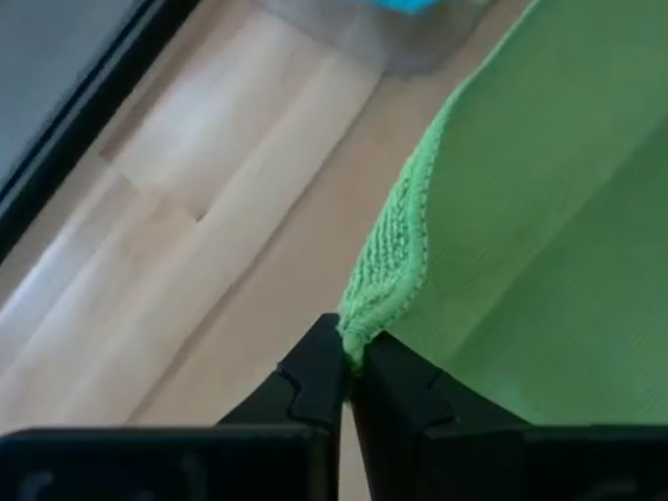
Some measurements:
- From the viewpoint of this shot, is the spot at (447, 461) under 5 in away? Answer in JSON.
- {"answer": true}
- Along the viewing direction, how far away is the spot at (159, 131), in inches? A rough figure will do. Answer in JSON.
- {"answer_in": 10}
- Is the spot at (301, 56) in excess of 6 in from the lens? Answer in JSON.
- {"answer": true}
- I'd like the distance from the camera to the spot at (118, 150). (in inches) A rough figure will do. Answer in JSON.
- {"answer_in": 10}
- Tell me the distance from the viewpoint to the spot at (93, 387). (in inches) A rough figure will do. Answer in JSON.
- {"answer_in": 9}
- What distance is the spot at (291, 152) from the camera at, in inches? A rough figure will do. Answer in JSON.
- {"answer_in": 9}
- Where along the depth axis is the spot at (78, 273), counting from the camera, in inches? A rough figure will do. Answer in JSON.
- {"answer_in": 10}
